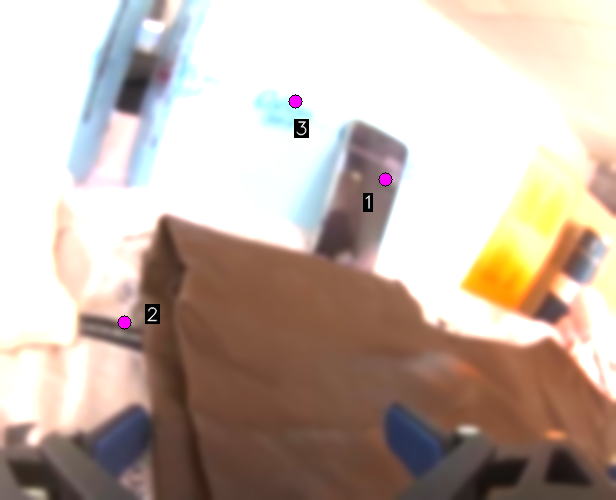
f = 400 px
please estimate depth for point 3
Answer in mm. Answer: Close to 335mm.
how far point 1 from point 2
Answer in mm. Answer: Roughly 278mm.
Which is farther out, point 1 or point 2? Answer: Point 1 is the more distant one.
